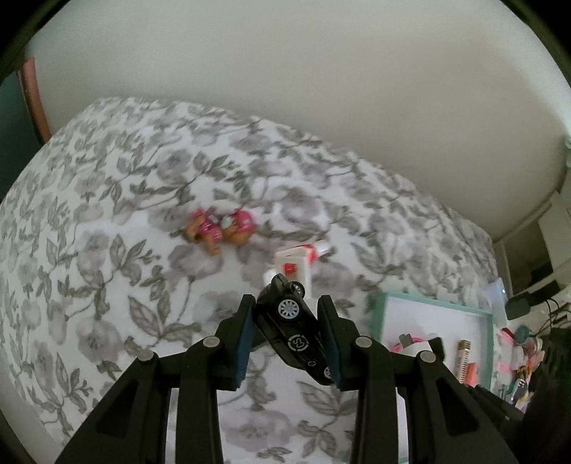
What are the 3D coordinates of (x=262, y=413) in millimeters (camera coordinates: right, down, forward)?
(-23, 176, 180)

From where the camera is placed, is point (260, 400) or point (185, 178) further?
point (185, 178)

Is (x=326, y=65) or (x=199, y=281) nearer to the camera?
(x=199, y=281)

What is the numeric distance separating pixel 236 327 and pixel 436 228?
429mm

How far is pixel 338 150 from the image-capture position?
15.61 inches

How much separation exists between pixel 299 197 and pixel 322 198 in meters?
0.03

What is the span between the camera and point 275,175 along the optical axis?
331 mm

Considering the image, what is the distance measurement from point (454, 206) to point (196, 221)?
23.48 inches

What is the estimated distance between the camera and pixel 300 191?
0.32 metres

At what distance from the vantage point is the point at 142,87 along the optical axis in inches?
15.05

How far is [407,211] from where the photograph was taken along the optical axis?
0.36 m

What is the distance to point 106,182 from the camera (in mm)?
263

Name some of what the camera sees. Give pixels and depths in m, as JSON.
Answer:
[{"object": "black toy car", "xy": [290, 327], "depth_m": 0.106}, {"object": "floral bedspread", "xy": [107, 214], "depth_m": 0.241}]

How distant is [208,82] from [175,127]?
144mm

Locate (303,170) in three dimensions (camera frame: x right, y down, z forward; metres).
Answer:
(0.031, -0.125, 0.349)

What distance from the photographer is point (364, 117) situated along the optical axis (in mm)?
373

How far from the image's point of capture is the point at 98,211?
0.784 feet

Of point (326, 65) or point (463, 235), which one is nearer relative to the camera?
point (326, 65)
